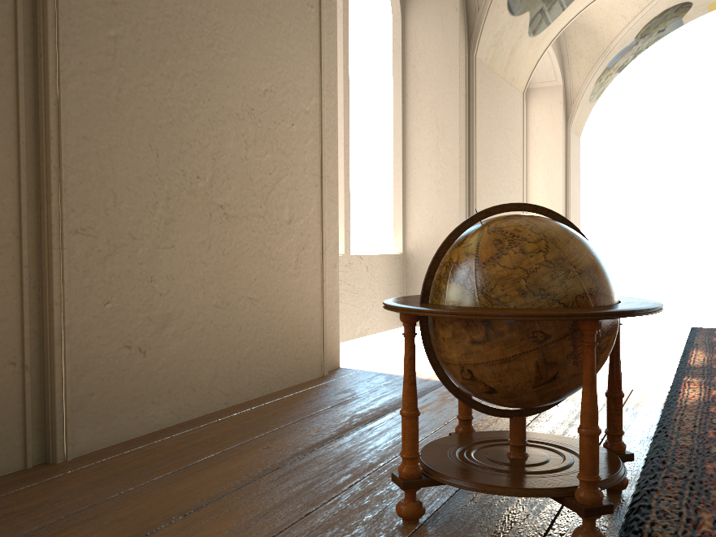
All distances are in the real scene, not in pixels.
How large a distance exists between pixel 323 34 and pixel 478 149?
4975 mm

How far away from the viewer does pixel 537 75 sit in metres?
17.8

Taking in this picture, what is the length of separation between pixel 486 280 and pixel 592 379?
58cm

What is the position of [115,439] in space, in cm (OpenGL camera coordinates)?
(-153, -108, -460)

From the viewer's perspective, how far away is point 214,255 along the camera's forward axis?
5.46 m

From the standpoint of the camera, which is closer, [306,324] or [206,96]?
[206,96]

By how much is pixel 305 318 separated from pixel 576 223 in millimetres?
14050

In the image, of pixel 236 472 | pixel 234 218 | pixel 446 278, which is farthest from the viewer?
pixel 234 218

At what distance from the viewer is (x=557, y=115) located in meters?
17.8

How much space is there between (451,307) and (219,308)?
2917 mm

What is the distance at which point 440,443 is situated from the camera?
12.0 ft

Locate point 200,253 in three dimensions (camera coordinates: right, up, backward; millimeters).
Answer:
(-1157, 107, -5319)

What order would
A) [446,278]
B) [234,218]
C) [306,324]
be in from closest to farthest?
[446,278]
[234,218]
[306,324]

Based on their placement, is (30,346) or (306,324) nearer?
(30,346)

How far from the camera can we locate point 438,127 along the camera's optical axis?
431 inches

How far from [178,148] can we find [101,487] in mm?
2388

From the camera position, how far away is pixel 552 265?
2999mm

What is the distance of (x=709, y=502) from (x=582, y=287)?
1303mm

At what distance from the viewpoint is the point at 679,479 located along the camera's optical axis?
3.69m

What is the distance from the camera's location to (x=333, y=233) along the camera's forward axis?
7.31 metres

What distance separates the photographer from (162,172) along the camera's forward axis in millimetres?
4962

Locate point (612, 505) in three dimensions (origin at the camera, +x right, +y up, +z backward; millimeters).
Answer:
(1014, -946, -2848)
